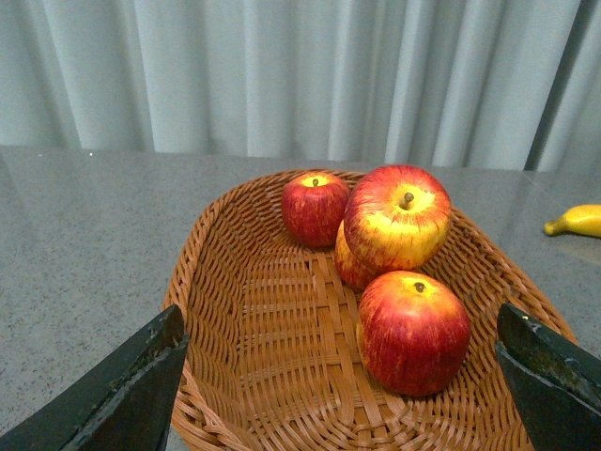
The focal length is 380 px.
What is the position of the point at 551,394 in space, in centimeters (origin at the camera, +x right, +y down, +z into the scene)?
(5.4, 3.5, 8.0)

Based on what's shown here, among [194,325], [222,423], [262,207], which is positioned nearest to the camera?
[222,423]

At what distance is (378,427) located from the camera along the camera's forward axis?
217mm

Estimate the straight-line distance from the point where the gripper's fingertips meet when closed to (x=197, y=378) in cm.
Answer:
11.7

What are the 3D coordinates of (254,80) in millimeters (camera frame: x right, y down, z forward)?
(-72, -236, 586)

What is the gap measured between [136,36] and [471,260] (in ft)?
1.936

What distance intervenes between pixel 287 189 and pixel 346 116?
12.37 inches

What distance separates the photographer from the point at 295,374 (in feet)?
0.815

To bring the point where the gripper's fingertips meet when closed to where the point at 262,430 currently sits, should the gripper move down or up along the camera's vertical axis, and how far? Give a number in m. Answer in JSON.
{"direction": "down", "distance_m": 0.093}

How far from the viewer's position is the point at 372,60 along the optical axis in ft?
1.958

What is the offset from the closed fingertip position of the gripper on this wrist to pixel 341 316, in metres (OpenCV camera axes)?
(0.024, 0.046, 0.197)

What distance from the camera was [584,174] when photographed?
636 mm

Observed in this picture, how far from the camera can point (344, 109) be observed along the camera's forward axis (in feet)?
2.009

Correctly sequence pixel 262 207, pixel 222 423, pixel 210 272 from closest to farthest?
1. pixel 222 423
2. pixel 210 272
3. pixel 262 207

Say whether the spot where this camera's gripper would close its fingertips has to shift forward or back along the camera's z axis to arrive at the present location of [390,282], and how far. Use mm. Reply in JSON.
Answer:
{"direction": "forward", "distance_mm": 132}

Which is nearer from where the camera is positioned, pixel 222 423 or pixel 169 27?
pixel 222 423

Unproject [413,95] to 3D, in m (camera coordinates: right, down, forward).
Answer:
(0.182, -0.217, 0.599)

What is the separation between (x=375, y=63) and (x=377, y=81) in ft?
0.091

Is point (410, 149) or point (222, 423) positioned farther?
point (410, 149)

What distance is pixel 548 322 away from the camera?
0.220 metres

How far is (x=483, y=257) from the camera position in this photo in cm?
29.3

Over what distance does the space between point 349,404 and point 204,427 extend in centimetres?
10.4

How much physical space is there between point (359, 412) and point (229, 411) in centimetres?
7.9

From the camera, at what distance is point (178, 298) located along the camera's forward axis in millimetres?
231

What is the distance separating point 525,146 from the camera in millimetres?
622

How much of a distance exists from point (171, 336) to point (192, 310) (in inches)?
6.02

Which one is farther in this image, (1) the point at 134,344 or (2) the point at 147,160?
(2) the point at 147,160
